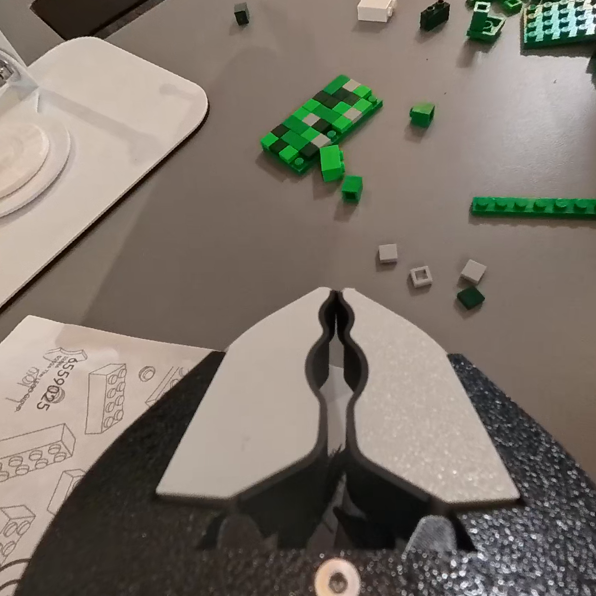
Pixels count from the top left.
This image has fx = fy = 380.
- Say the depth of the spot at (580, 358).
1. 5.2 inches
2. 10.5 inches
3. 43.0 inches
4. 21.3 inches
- 1.
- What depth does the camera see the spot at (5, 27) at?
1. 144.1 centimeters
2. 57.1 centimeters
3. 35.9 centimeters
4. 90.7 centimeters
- 3.
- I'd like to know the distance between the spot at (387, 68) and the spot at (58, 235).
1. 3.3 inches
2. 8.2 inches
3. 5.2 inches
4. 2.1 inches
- 2.
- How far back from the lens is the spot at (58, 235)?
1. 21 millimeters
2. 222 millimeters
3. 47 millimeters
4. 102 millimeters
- 2.
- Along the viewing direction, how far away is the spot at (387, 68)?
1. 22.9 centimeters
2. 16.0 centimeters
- 1.
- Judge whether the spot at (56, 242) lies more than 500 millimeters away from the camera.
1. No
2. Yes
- 1.
